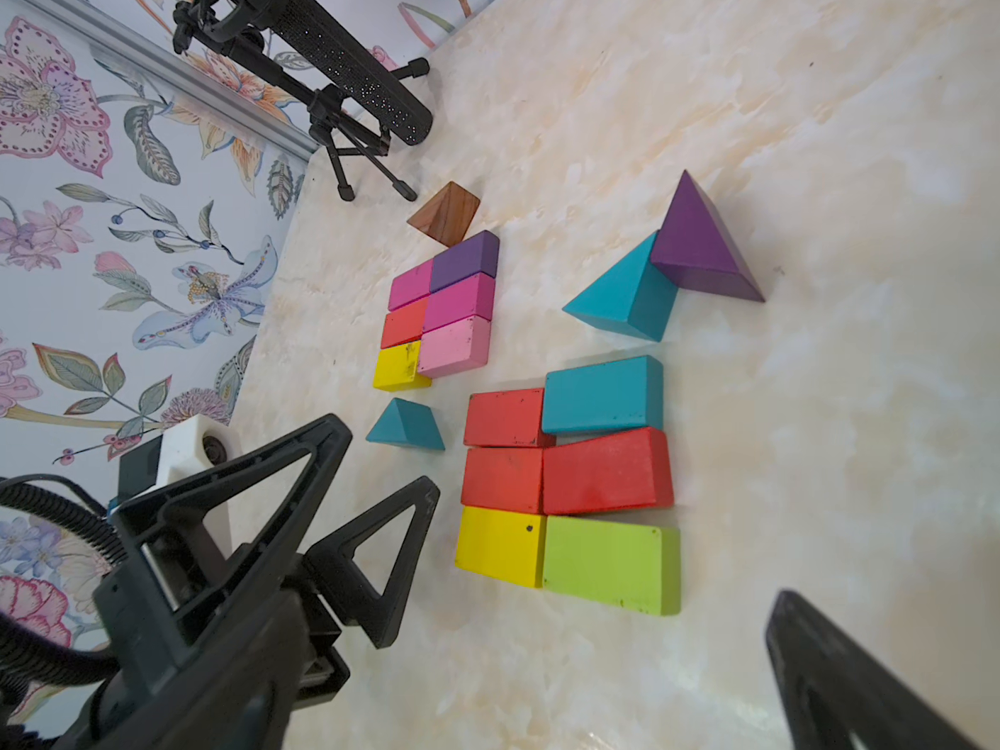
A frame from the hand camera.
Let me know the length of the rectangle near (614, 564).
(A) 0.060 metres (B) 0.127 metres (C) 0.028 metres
(A)

